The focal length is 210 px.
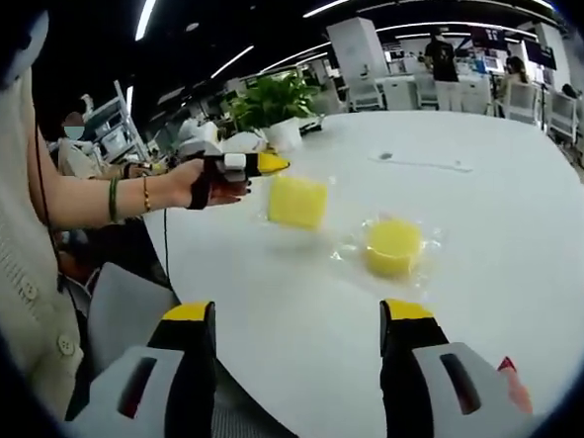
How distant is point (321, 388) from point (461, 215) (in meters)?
0.345

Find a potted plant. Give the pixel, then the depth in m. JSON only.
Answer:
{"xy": [273, 102], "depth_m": 0.686}

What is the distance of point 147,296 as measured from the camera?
12.29 inches

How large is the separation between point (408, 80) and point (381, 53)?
106.29 inches

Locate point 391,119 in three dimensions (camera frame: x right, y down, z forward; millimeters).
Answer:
(455, -454, 797)

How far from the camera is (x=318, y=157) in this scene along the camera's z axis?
67.5cm

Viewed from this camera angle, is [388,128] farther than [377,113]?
No

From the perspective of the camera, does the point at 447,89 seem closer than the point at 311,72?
Yes

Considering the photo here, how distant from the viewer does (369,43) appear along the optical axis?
337.9 cm

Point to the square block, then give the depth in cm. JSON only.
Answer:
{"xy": [297, 201], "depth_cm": 30.9}

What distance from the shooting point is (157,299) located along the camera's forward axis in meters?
0.331

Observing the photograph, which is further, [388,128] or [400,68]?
[400,68]

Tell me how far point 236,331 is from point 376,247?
0.773 feet

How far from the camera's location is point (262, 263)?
1.223ft

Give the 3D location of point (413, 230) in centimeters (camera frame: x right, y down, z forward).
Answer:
(16.9, 1.8, 25.6)

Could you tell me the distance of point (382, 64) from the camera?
148.48 inches

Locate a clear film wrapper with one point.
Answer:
[429,237]

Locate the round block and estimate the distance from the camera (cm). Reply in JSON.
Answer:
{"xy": [393, 246], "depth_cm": 25.1}

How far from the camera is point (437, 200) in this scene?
1.083 ft

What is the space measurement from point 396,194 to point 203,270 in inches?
17.26

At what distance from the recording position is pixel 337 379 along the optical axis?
0.178 metres
